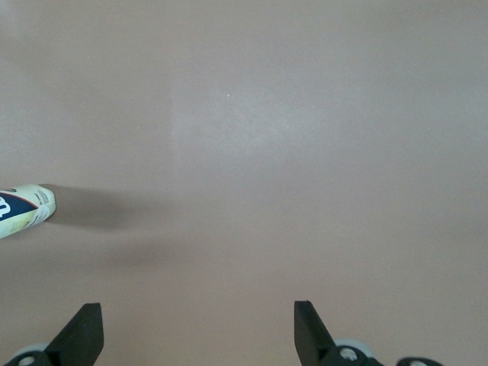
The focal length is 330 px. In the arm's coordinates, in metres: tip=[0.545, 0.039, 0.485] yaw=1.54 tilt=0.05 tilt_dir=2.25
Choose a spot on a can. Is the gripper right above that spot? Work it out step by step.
Can: pixel (14, 212)
Going straight down, the gripper lands at: (203, 198)
Offset right in the picture ≈ -0.285 m
Offset up in the picture ≈ -0.001 m
Picture right, in the arm's axes = (cos(yaw), sin(yaw)) = (cos(1.54), sin(1.54)) = (0.031, 1.000)
Picture up, in the arm's axes = (-sin(yaw), cos(yaw)) = (-1.000, 0.031)
Move = offset right × picture right + offset up × picture up = -0.285 × (0.031, 1.000) + (-0.001) × (-1.000, 0.031) = (-0.008, -0.285) m
Target = tip + move = (0.545, 0.039) + (-0.008, -0.285) = (0.537, -0.246) m
Distance to move = √((-0.008)² + (-0.285)²) = 0.285 m
Lined up (within 0.02 m)? 0.285 ≥ 0.02, so no
